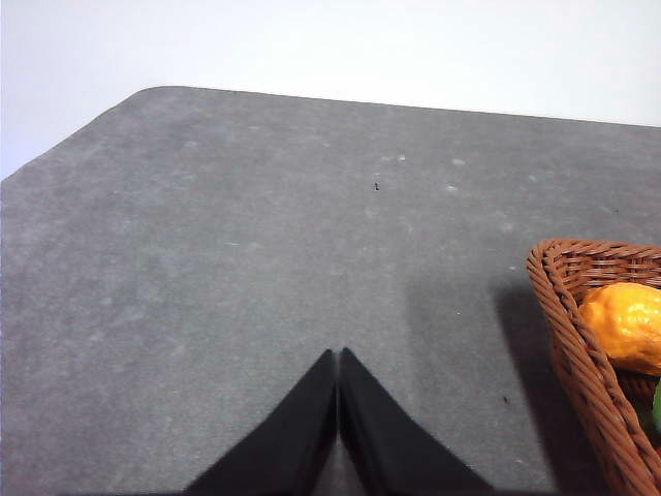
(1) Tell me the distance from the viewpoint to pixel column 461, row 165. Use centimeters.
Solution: 54.8 cm
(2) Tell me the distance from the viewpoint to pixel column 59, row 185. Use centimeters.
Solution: 44.1 cm
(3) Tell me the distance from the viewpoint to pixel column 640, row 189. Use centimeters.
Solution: 52.5 cm
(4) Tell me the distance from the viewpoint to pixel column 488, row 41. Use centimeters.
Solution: 67.4 cm
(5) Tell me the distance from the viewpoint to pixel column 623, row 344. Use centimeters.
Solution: 25.0 cm
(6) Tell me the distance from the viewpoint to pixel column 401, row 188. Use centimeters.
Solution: 48.9 cm
